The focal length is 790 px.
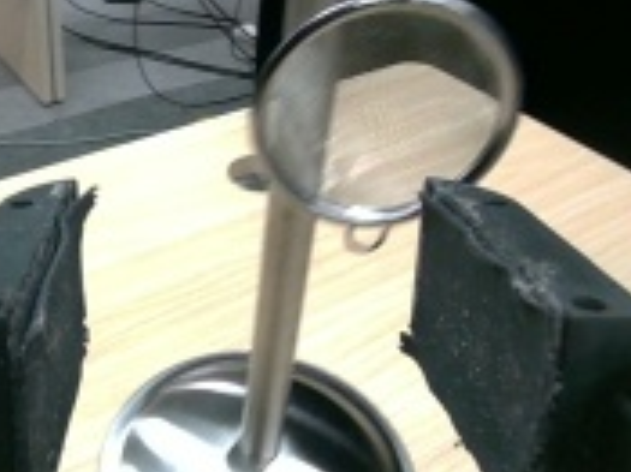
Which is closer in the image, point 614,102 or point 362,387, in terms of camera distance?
point 362,387

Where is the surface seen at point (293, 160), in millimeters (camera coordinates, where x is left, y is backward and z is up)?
(7, -215, 21)

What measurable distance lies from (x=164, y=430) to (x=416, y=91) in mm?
248

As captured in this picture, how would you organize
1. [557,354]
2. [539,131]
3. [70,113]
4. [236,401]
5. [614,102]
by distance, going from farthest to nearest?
[70,113] → [614,102] → [539,131] → [236,401] → [557,354]

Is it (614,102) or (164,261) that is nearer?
(164,261)

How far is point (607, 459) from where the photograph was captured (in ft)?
0.267

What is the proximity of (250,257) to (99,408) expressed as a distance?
0.152m

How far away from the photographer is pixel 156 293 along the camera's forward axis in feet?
1.533

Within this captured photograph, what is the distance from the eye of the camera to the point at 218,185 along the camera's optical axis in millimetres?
564

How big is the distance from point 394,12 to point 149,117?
1.769 meters

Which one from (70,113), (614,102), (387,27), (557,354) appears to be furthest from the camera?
(70,113)

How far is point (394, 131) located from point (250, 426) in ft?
0.668

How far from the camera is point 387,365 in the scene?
0.452 meters

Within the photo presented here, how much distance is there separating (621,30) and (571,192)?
53.3 centimetres

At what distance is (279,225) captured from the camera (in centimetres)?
29.0

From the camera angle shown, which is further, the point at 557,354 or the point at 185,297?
the point at 185,297

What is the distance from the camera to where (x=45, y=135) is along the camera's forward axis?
1765mm

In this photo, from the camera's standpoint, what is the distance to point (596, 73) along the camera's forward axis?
1.111m

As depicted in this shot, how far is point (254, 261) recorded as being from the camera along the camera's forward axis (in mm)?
506

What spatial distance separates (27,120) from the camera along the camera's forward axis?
1801 millimetres

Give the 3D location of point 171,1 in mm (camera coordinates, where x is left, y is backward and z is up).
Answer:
(461, -2425, 749)

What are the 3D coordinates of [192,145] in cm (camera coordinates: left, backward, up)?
(9.6, -60.2, 7.0)

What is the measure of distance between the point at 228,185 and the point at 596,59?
0.721 meters
